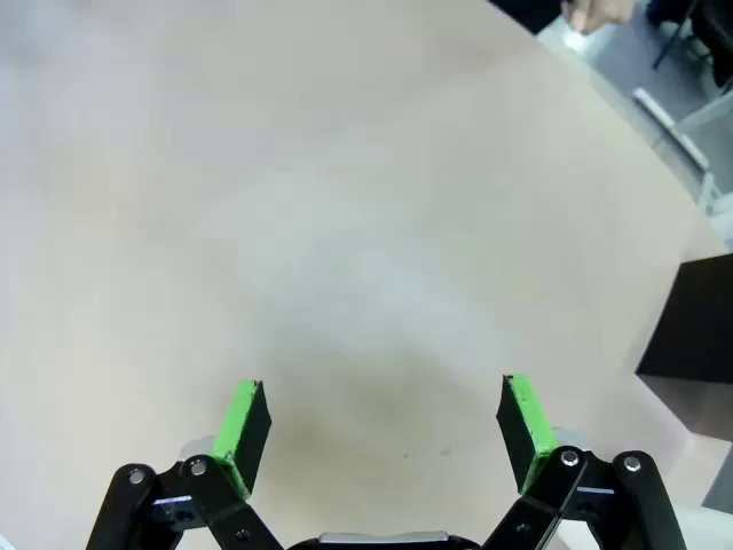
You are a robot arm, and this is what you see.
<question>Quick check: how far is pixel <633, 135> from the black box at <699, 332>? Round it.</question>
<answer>0.18 metres.</answer>
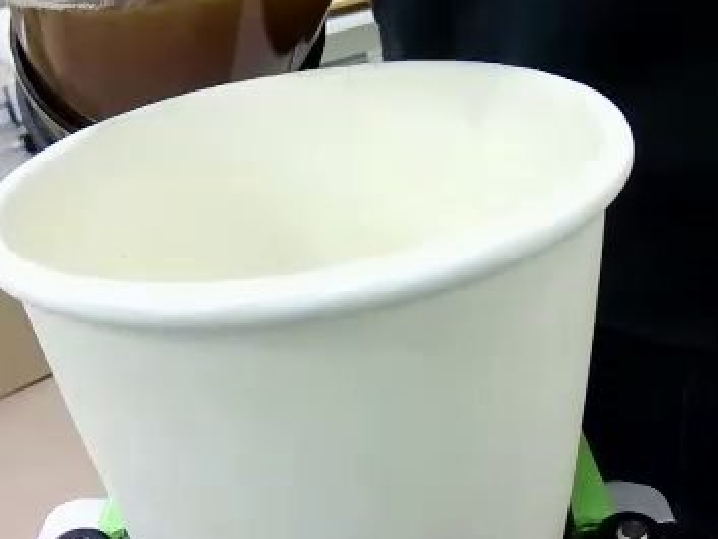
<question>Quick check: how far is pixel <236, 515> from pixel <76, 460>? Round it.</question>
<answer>0.35 metres.</answer>
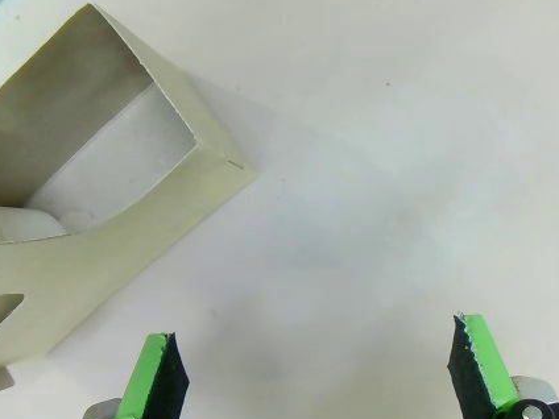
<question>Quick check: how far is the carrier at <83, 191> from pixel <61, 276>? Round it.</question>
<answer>0.10 metres.</answer>
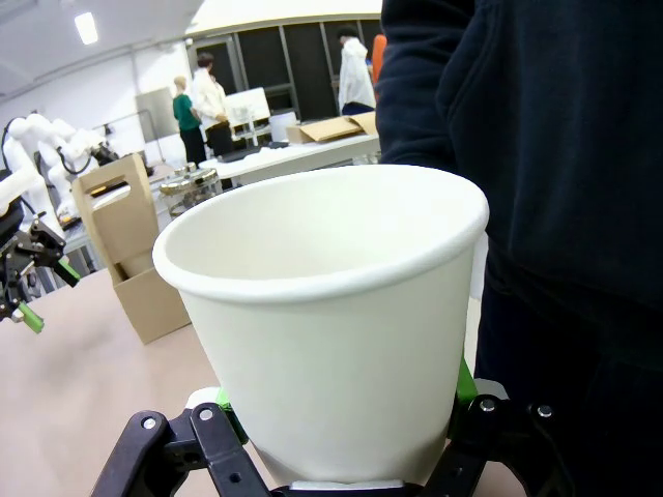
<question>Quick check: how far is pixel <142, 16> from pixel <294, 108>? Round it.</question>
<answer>3.22 metres.</answer>
